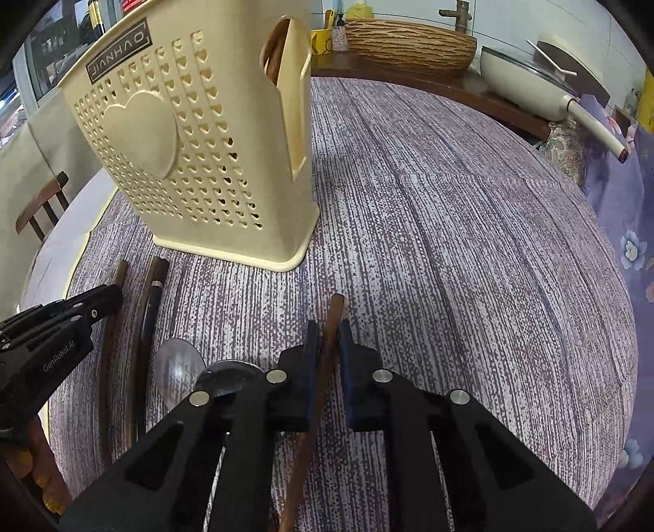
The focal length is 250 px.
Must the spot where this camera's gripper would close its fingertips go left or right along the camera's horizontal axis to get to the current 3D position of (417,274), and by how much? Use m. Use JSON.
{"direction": "right", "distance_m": 0.054}

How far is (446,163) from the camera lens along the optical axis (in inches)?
8.55

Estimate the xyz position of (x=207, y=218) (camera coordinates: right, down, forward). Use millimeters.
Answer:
(-69, -26, 131)

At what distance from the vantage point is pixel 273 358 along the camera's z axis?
0.122 m

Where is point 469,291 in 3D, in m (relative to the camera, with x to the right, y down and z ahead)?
(0.088, 0.017, 0.138)

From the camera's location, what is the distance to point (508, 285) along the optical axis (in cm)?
13.9

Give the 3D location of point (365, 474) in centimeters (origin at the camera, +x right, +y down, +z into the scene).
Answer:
(1.7, 9.8, 8.6)

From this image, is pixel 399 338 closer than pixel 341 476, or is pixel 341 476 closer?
pixel 341 476

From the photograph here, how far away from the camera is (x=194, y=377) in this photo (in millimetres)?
106

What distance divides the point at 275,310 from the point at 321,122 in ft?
0.772

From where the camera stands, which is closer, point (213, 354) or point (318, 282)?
point (213, 354)

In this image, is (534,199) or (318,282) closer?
(318,282)

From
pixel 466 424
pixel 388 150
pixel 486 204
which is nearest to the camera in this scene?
pixel 466 424

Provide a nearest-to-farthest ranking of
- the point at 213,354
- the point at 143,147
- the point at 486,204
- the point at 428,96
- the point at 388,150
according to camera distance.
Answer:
1. the point at 143,147
2. the point at 213,354
3. the point at 486,204
4. the point at 388,150
5. the point at 428,96

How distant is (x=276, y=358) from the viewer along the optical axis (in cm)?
12.2

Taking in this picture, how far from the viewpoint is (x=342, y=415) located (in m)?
0.105

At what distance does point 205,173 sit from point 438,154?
0.226m

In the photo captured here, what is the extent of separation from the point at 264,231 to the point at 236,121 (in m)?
0.063

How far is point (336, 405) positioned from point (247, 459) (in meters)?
0.071

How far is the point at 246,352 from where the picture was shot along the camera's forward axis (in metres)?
0.124

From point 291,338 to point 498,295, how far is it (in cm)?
13.1

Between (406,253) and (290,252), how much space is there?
73mm

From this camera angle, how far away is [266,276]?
152 mm

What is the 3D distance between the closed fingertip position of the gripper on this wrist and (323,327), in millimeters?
5

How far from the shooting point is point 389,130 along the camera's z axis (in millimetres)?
257

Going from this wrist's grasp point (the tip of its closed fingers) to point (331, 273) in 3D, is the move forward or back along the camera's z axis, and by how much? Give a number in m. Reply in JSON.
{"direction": "forward", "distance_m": 0.021}

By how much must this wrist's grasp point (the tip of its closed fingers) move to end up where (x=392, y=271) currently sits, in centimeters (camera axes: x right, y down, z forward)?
(3.8, -3.2, 2.1)
